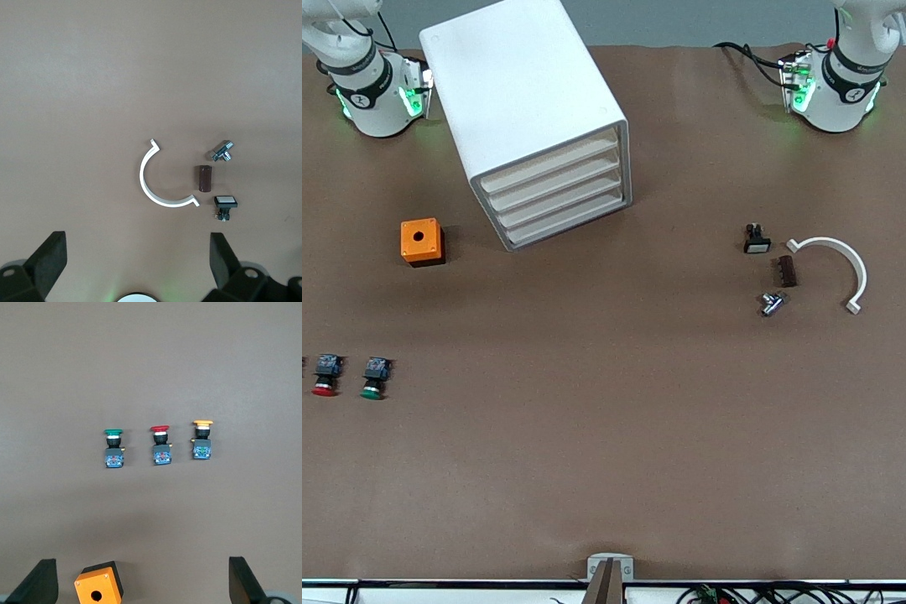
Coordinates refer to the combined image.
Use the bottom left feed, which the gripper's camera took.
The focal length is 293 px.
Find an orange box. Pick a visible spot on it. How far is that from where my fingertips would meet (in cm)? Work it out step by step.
Where the fingertips would meet: pixel (143, 563), depth ≈ 16.4 cm
Orange box: pixel (98, 590), depth ≈ 57.5 cm
Forward = object depth - fingertip depth = 57.5 - 16.4 = 41.1 cm
Right of the fingertips ≈ -11.4 cm
Down from the fingertips ≈ 20.5 cm
Total distance = √(forward² + right² + down²) = √(41.1² + (-11.4)² + 20.5²) = 47.3 cm
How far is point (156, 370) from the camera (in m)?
0.605
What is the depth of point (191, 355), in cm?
60.0
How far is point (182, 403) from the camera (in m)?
0.609
